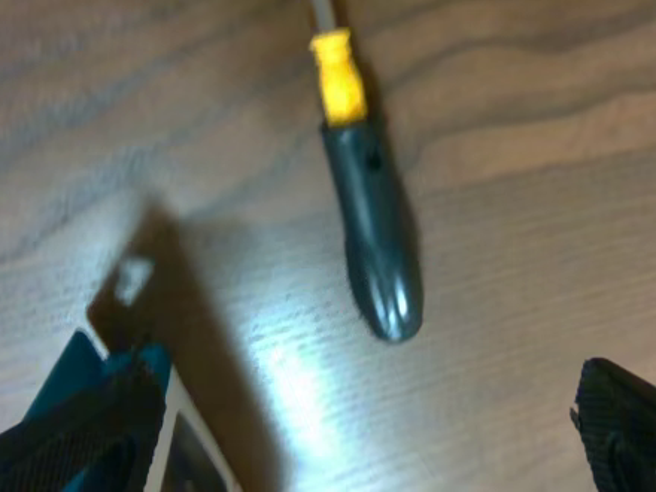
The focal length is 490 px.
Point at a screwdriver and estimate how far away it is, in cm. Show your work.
Position in the image: (374, 209)
Edges: (338, 26), (398, 341)
Size in pixels = √((398 - 338)² + (341 - 26)²) = 321 px
Actual size ≈ 9.7 cm
Distance = focal length × actual size / size in pixels = 490 × 9.7 / 321 = 14.8 cm
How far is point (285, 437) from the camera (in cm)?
19.3
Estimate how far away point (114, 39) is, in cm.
12.8
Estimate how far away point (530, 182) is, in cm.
16.3
